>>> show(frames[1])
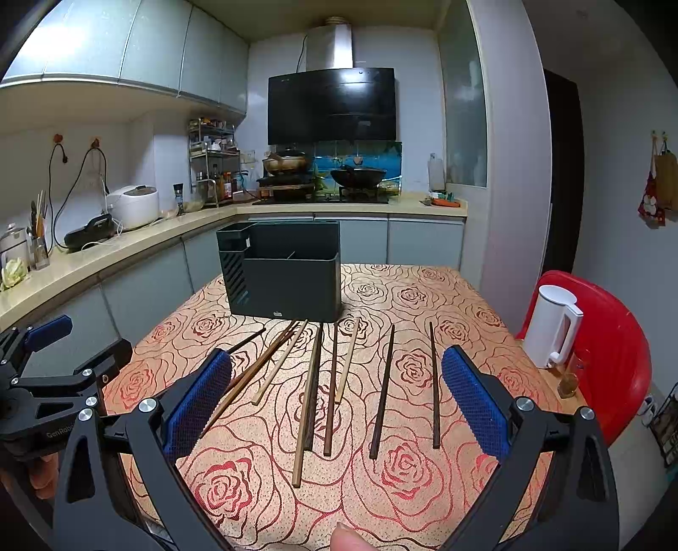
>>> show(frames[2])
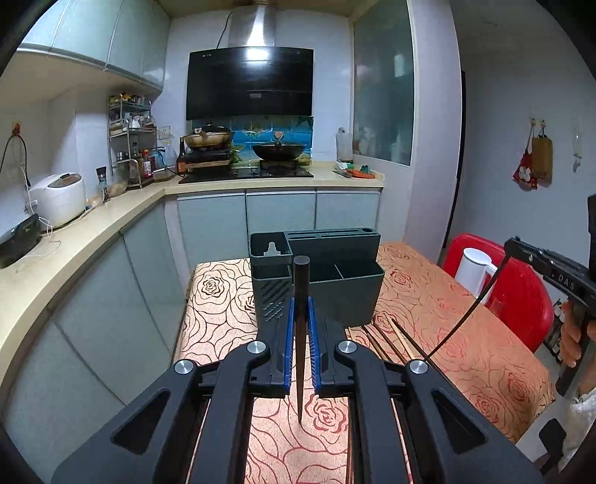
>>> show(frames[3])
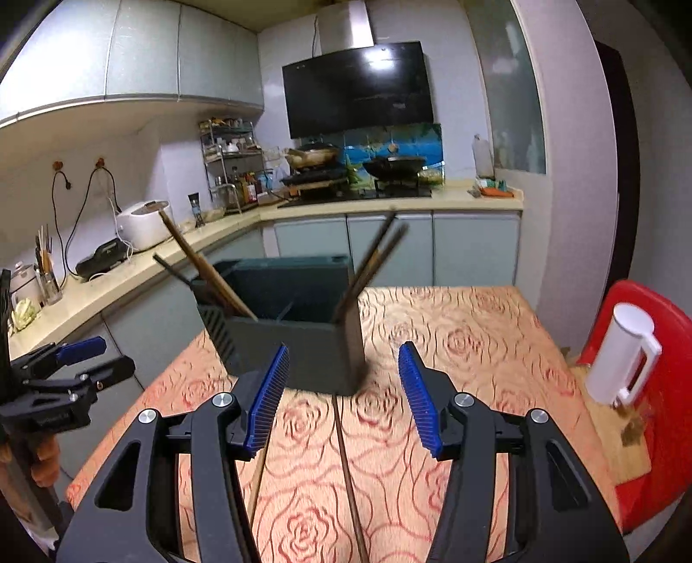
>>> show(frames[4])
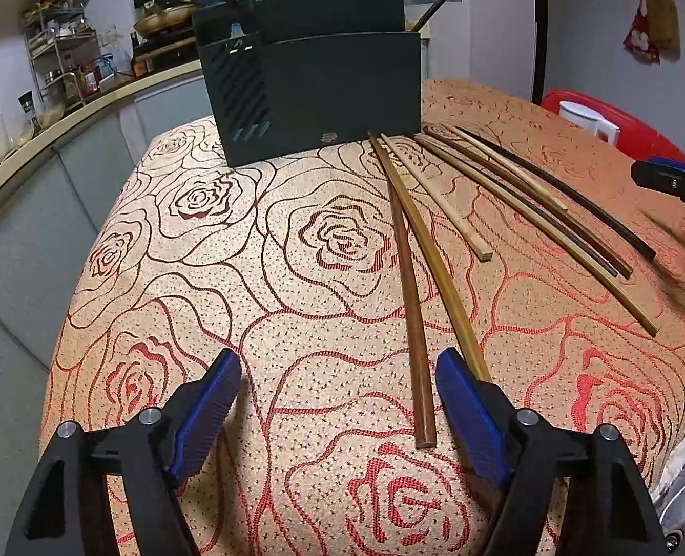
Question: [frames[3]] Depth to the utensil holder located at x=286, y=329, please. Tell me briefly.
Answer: Estimated at 0.29 meters.

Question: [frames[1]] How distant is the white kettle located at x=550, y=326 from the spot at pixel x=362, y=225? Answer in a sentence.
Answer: That's roughly 0.94 meters.

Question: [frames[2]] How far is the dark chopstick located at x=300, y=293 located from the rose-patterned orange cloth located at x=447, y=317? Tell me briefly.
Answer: Approximately 0.46 meters.

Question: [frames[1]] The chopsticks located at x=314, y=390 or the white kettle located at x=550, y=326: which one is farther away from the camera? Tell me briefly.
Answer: The white kettle, I'd say.

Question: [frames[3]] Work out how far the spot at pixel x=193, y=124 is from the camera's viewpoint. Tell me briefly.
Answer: About 1.14 meters.

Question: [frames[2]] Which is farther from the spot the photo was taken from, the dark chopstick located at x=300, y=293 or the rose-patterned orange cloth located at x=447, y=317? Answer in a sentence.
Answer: The rose-patterned orange cloth, it's more distant.

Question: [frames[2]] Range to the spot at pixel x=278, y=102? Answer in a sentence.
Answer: It's 1.30 meters away.

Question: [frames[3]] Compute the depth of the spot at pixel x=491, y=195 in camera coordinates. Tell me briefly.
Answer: 0.97 meters.

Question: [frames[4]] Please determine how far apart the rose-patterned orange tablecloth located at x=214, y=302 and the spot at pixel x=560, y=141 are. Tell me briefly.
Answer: approx 0.42 meters

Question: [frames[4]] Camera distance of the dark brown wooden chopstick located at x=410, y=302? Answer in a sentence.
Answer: The depth is 0.15 meters.

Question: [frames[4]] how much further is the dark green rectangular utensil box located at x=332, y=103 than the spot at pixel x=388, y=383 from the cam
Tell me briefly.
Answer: About 0.15 meters.

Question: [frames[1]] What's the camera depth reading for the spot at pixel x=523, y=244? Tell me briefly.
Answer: Depth: 0.87 meters.

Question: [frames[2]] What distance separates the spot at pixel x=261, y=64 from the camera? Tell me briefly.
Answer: Roughly 1.14 meters.

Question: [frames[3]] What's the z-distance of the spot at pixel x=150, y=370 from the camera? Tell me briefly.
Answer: About 0.65 meters.

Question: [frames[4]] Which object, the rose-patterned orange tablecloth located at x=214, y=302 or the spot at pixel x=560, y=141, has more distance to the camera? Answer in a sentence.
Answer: I'd go with the spot at pixel x=560, y=141.

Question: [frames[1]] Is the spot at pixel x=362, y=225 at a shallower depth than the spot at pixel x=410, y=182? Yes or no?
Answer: Yes.

